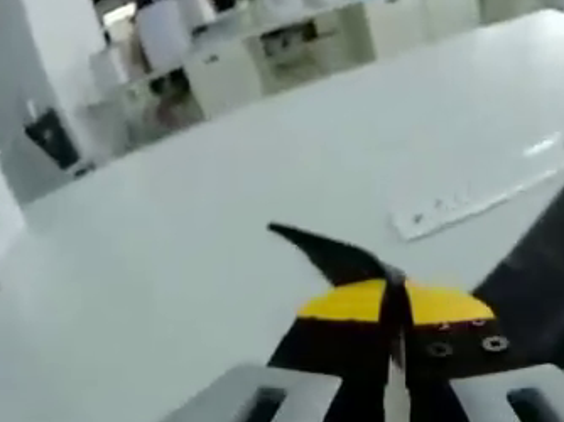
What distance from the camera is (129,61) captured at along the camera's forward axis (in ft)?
6.73

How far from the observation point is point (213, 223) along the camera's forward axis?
0.54 m

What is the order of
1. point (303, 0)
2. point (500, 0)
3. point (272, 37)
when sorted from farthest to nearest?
1. point (272, 37)
2. point (500, 0)
3. point (303, 0)

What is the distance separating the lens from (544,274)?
0.25 metres

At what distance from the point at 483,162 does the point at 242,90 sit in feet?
6.20

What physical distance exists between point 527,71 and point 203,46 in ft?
6.54

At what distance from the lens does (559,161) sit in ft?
1.10

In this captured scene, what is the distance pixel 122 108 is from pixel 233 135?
2.17m

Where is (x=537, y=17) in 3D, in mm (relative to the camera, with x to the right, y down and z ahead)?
(689, -524, 697)

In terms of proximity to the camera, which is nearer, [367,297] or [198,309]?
[367,297]

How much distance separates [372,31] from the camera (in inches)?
74.88

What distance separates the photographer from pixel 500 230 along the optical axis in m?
0.32

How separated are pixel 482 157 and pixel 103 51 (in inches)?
88.01

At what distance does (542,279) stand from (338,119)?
18.63 inches

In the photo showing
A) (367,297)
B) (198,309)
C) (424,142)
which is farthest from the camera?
(424,142)

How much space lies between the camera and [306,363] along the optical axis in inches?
3.04

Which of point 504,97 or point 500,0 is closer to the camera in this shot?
point 504,97

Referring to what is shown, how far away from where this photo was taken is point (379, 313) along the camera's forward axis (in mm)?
98

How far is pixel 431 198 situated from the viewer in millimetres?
397

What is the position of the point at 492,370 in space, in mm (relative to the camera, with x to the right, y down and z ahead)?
(40, 36, 61)

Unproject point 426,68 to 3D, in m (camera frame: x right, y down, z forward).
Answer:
(0.304, -0.305, 0.681)

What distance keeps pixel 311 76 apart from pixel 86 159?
2.15 metres

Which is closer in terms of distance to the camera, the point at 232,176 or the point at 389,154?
the point at 389,154
